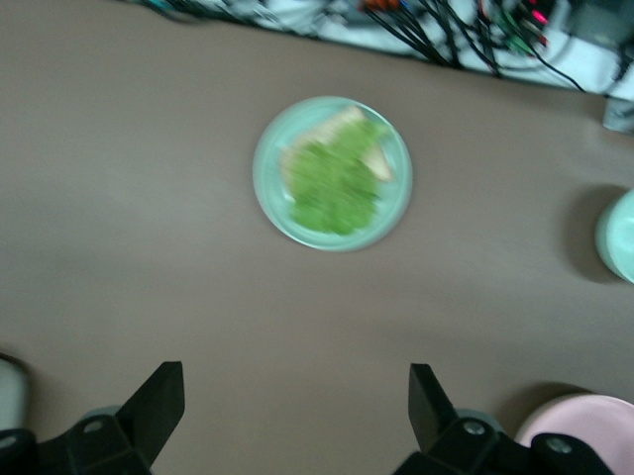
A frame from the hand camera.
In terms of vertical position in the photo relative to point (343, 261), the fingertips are further down.
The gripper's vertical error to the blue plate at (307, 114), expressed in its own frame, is 7.9 in up.
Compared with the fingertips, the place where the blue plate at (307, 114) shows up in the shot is higher.
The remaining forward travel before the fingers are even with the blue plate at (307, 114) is 14.2 in.
